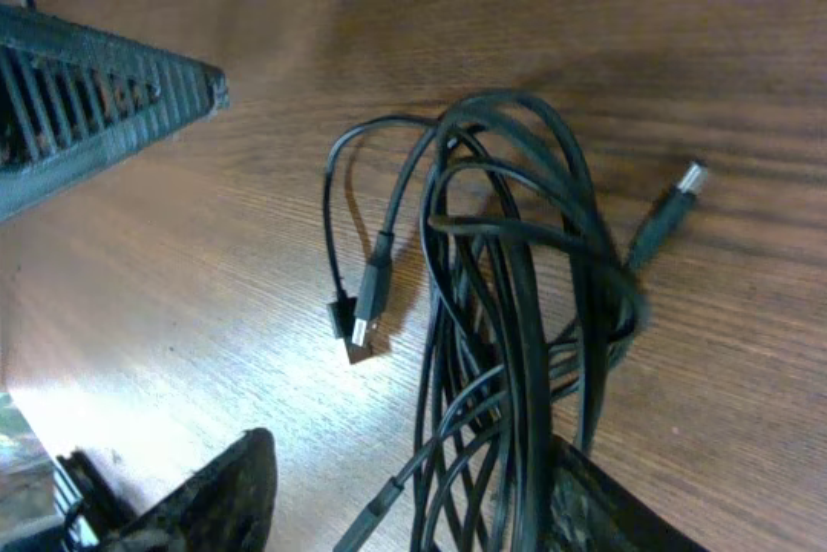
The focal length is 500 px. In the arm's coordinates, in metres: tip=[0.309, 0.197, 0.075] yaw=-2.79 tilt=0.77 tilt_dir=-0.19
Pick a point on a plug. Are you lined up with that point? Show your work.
Plug: pixel (374, 290)
Spot straight below the gripper: (567, 377)
Gap right in the image ≈ -0.083 m
Gap up in the image ≈ 0.022 m
Image right, in the arm's axes = (cos(yaw), sin(yaw)) = (cos(-2.79), sin(-2.79)) = (-0.939, -0.344)
Image up, in the arm's axes = (-sin(yaw), cos(yaw)) = (0.344, -0.939)
Move = gap right × image right + gap up × image up = -0.083 × (-0.939, -0.344) + 0.022 × (0.344, -0.939) = (0.086, 0.008) m
Goal = tip + move = (0.309, 0.197) + (0.086, 0.008) = (0.395, 0.205) m
Distance to move = √(0.086² + 0.008²) = 0.086 m
Lined up (within 0.02 m)? 0.086 ≥ 0.02, so no
